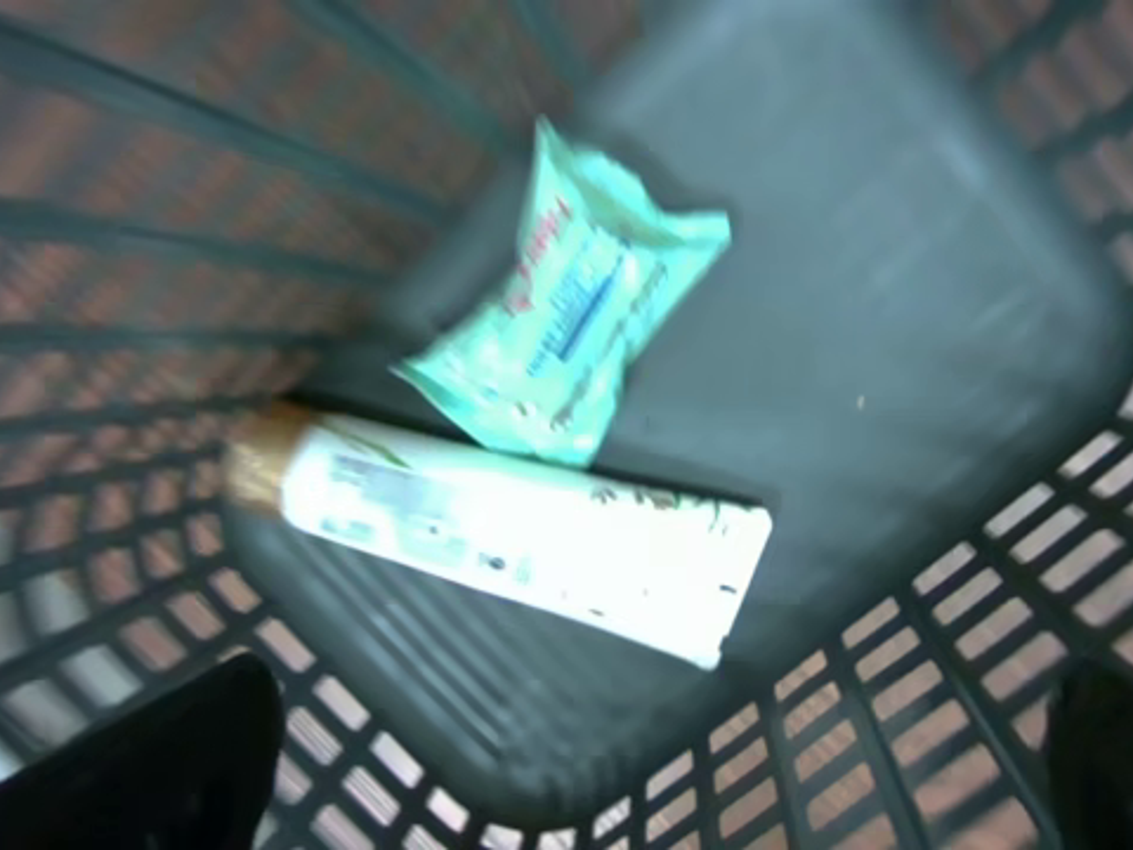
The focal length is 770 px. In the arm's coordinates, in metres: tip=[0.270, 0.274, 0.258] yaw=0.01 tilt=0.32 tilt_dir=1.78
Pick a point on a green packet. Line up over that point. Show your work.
Green packet: at (520, 374)
Spot straight below the gripper: (687, 427)
Gap right in the picture ≈ -0.063 m
Gap up in the picture ≈ 0.025 m
Picture right, in the arm's axes = (cos(yaw), sin(yaw)) = (cos(0.01), sin(0.01)) = (1.000, 0.010)
Picture up, in the arm's axes = (-sin(yaw), cos(yaw)) = (-0.010, 1.000)
Move = gap right × picture right + gap up × picture up = -0.063 × (1.000, 0.010) + 0.025 × (-0.010, 1.000) = (-0.063, 0.024) m
New position = tip + move = (0.270, 0.274) + (-0.063, 0.024) = (0.207, 0.298) m
Length of the move = √((-0.063)² + 0.024²) = 0.067 m
Lined up to begin with (within 0.02 m)? 0.067 ≥ 0.02, so no
